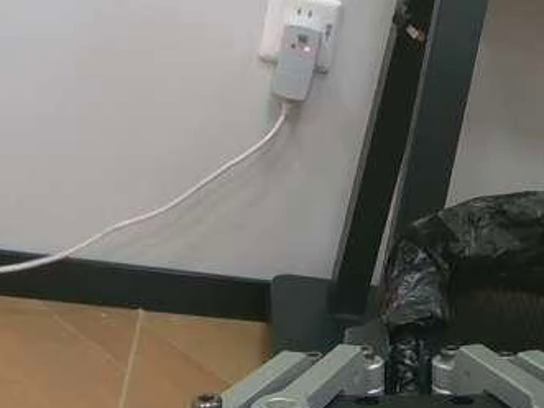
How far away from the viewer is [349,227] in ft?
2.370

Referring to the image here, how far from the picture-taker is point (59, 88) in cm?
76.9

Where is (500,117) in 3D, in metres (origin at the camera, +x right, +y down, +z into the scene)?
(0.297, -0.113, 0.809)

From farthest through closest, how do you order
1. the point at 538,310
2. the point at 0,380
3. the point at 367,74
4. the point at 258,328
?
the point at 258,328, the point at 367,74, the point at 0,380, the point at 538,310

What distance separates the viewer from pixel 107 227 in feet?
2.745

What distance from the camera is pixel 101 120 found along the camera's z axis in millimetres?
786

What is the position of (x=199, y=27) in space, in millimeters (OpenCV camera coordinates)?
(-80, -201, 749)

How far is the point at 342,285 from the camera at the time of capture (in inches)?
29.48

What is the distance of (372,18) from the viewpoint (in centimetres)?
75.4

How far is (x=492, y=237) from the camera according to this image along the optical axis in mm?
239

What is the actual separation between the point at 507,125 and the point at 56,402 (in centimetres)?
61.4

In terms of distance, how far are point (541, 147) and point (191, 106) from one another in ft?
1.501

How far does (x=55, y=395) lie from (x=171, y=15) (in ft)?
1.386

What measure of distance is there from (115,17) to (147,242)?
276 mm

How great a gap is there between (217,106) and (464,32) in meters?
0.352

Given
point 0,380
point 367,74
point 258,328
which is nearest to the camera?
point 0,380

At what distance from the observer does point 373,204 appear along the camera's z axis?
2.328 feet

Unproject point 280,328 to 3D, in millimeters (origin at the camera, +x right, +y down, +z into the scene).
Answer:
(11, 136, 719)

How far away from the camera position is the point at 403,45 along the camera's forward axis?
0.646m

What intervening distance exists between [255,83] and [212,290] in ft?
0.913

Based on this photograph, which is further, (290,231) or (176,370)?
(290,231)

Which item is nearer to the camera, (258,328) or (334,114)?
(334,114)

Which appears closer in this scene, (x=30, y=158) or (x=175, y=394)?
(x=175, y=394)
